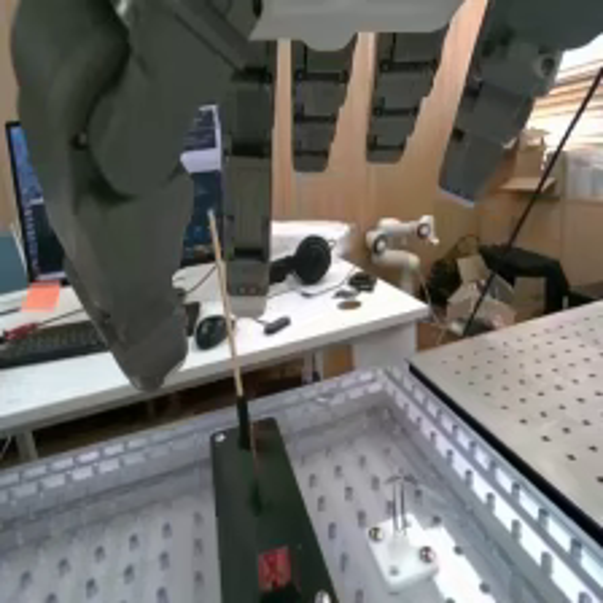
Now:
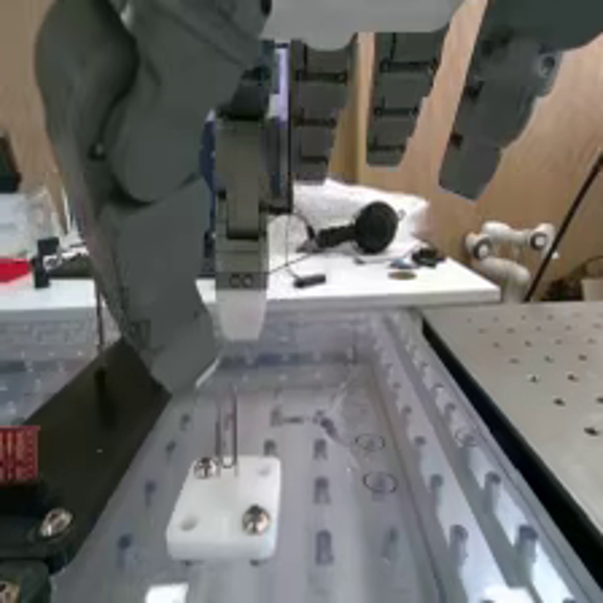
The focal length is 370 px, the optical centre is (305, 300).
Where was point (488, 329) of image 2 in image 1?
[460, 369]
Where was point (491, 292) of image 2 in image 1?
[422, 310]
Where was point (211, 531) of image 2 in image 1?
[409, 570]
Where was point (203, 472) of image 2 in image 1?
[374, 538]
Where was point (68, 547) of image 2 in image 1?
out of view
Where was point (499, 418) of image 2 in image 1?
[497, 441]
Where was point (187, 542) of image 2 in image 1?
[400, 581]
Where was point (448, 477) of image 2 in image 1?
[494, 492]
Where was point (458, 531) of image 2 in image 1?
[514, 522]
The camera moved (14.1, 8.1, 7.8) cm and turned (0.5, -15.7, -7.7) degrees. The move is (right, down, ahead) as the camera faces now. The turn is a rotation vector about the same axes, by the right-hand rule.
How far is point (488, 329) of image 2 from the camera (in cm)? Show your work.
Same point in image 1: (460, 369)
Lens distortion: small, but non-square pixels can throw off triangulation
Estimated depth: about 30.2 cm
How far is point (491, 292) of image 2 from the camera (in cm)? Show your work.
Same point in image 1: (422, 310)
Lens distortion: small
With the camera's turn undone = (422, 310) rotated by (-0.5, 15.7, 7.7) degrees = (544, 340)
Shift in x = 544 - 491 = 53 px
Pixels from centre = 544 - 305 = 239 px
Depth = (focal length * move right - pixels from centre * move ahead) / shift = (370 * 14.1 - 239 * 7.8) / 53 = (5217 - 1864.2) / 53 = 3352.8 / 53 = 63.3 cm
